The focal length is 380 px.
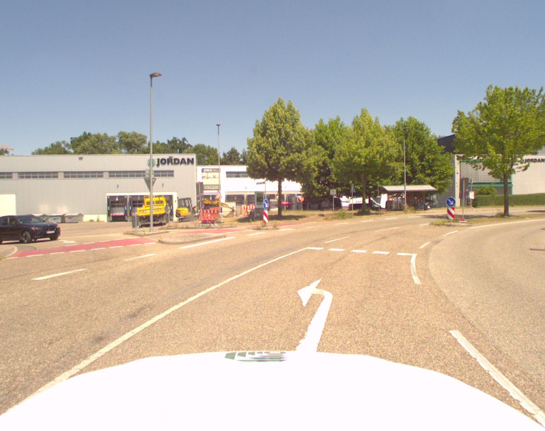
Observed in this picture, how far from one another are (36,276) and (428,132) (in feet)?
148

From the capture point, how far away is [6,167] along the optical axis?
5935 centimetres

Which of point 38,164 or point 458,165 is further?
point 38,164

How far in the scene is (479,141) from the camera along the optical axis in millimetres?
28834

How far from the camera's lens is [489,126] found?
27.0 metres

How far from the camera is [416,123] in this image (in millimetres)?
46983

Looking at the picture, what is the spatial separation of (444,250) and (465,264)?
3131 millimetres

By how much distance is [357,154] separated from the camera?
1269 inches

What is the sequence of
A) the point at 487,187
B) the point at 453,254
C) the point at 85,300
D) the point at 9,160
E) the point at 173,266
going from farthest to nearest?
the point at 9,160 → the point at 487,187 → the point at 453,254 → the point at 173,266 → the point at 85,300

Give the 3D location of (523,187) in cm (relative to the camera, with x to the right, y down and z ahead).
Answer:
(3354, -380, 5276)

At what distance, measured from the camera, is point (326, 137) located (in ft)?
143

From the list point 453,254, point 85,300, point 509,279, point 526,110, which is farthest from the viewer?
point 526,110

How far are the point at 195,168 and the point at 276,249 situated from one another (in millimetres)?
53418

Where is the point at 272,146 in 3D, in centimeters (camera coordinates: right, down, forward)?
(-13, -551, 3049)

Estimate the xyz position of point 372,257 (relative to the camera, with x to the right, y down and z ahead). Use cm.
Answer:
(289, 122, 1127)

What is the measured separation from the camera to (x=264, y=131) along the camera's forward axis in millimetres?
32000

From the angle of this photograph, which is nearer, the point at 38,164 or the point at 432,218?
the point at 432,218

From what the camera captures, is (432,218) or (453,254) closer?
(453,254)

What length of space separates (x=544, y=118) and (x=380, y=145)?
37.1ft

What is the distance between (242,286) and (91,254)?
7327 millimetres

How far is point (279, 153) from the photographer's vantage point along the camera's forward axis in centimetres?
3051

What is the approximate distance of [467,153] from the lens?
28.5 meters

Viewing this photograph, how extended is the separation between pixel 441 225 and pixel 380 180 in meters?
20.6
